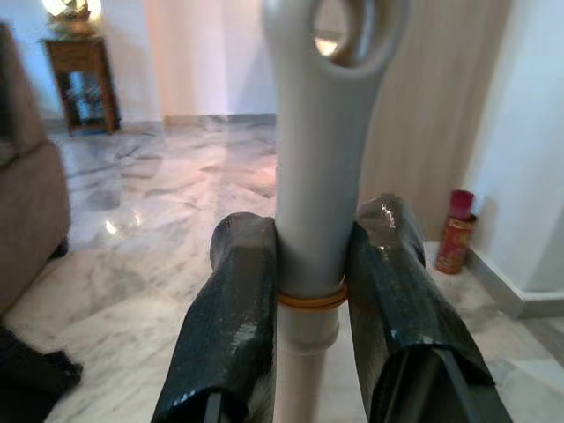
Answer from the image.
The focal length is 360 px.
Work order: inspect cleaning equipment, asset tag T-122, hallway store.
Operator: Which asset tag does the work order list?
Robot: The work order lists asset tag T-122.
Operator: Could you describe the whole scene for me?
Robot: In the foreground, two black gripper fingers close around a light grey pole-like handle with an orange-brown ring. Behind it is a glossy, marble-patterned floor, with part of a brownish upholstered piece of furniture on the left and a small wooden table in the far corner. On the right, a reddish bottle stands on the floor by a white wall.
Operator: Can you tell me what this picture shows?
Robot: A gripper with two dark, shiny fingers is holding a pale grey handle with a hole near its top, inside a room with a marble-look floor.
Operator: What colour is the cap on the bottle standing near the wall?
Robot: Dark red or magenta.
Operator: Could you tell me how far apart the surface at (285, 102) and the grey broom handle seen at (315, 212) really are?
Robot: about 0.025 m
